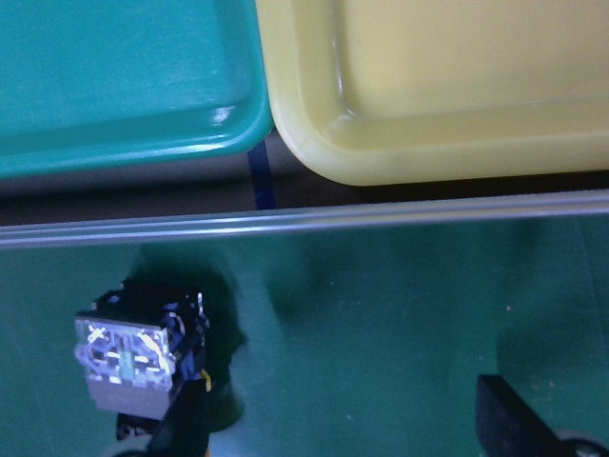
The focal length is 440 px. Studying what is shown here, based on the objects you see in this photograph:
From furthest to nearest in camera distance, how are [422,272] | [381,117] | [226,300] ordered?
1. [381,117]
2. [226,300]
3. [422,272]

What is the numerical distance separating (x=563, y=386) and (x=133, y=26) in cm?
23.2

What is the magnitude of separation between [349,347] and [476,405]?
46mm

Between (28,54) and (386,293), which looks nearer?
(386,293)

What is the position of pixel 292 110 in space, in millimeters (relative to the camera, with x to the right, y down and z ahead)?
(-6, -47, 176)

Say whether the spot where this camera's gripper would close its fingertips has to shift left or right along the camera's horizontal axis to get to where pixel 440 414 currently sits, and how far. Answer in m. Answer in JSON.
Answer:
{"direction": "right", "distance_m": 0.037}

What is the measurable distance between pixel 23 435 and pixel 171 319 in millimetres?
133

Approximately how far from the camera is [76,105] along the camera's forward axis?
0.230 metres

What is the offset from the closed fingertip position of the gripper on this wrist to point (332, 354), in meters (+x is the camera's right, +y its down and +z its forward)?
(-0.002, -0.011, 0.003)

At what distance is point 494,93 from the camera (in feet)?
0.602

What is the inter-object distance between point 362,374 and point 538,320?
63mm

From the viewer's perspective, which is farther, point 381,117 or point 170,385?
point 381,117

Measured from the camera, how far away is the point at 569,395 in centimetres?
14.6

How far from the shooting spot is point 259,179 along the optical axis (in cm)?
22.1

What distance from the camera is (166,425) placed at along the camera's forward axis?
0.383 feet

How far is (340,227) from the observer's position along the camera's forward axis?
14.8 centimetres

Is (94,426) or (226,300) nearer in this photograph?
(226,300)

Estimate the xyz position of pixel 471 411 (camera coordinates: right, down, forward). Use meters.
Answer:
(0.059, 0.065, 0.157)

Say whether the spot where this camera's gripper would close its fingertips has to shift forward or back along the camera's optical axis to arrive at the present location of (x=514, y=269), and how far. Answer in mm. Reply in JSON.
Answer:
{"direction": "back", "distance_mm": 22}

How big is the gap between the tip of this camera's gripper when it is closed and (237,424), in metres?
0.053

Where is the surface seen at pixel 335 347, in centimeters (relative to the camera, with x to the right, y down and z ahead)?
(1.1, 4.4, 16.2)

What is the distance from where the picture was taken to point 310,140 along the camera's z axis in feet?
0.584

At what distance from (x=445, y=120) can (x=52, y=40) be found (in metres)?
0.196

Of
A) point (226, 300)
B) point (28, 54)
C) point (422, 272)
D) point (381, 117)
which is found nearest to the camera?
point (422, 272)

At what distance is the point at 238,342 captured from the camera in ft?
0.562

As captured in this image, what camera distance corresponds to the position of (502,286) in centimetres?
14.1

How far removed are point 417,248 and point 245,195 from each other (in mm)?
109
